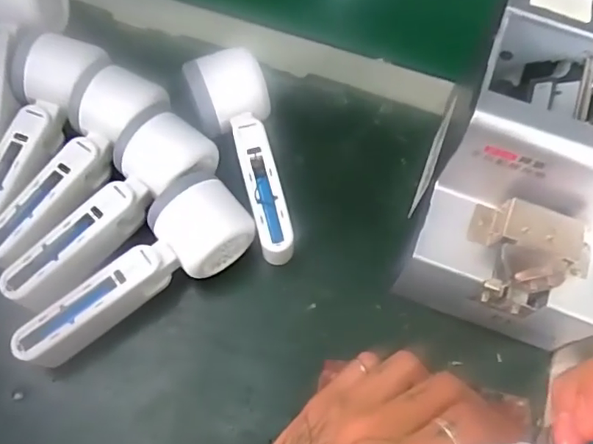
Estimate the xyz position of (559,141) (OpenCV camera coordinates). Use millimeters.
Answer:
(137, -42, 283)

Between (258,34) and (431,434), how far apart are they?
13.88 inches

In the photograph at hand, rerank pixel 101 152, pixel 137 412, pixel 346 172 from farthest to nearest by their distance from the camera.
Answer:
1. pixel 346 172
2. pixel 101 152
3. pixel 137 412

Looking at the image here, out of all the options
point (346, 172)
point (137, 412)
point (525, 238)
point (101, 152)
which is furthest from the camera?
point (346, 172)

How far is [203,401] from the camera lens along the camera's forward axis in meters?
0.36

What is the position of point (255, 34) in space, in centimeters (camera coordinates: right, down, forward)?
(-3.5, -16.1, 47.4)

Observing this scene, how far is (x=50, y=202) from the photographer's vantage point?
1.199 ft

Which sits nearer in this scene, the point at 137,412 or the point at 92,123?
the point at 137,412

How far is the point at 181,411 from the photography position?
35.4cm

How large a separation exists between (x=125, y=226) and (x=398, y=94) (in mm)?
247

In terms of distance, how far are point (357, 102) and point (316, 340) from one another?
0.654 feet

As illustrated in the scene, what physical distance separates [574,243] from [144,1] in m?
0.40

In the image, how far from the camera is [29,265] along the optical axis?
351 millimetres

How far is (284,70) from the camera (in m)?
0.46

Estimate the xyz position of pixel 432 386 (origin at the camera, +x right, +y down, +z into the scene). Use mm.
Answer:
(73, 88, 287)

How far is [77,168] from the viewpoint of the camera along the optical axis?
0.38 m

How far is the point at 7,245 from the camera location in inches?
14.03

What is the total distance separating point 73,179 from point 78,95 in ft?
0.20

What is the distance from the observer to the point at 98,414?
1.155 feet

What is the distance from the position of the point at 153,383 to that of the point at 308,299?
0.12 metres

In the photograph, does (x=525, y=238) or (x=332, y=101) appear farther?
(x=332, y=101)

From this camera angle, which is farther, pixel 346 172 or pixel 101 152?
pixel 346 172

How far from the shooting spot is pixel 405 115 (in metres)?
0.45
